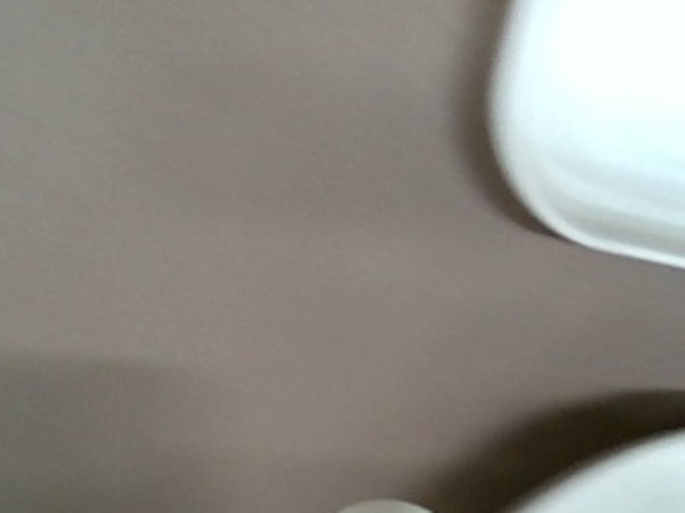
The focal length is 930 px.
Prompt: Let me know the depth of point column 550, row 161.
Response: approximately 22 centimetres

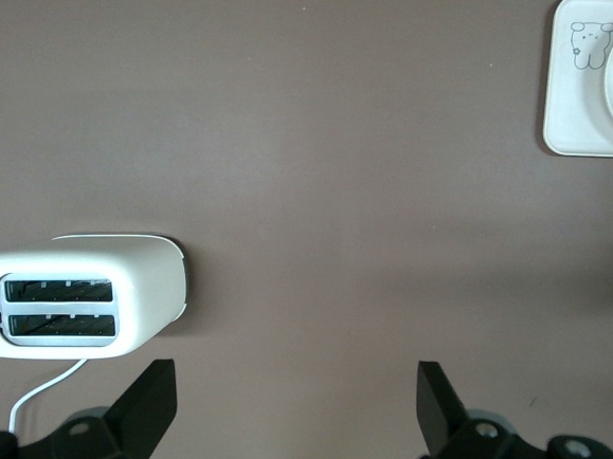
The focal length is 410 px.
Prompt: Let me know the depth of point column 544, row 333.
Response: approximately 61 centimetres

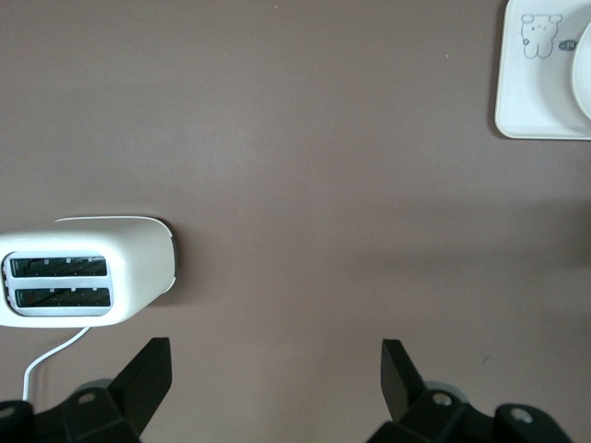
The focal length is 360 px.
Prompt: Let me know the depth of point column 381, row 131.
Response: approximately 57 centimetres

